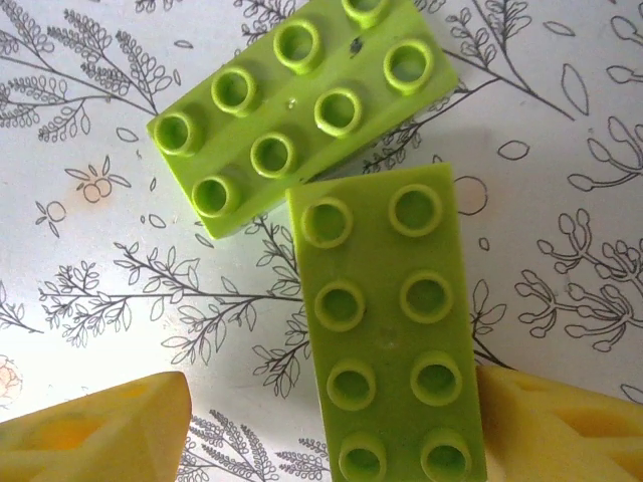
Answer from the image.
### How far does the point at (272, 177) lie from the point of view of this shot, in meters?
About 0.081 m.

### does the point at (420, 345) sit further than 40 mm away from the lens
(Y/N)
Y.

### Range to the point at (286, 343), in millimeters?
About 101 mm.

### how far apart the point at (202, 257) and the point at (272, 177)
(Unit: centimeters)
About 3.4 cm.

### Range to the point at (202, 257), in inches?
About 4.0 in.

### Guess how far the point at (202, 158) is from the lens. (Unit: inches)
About 3.4 in.

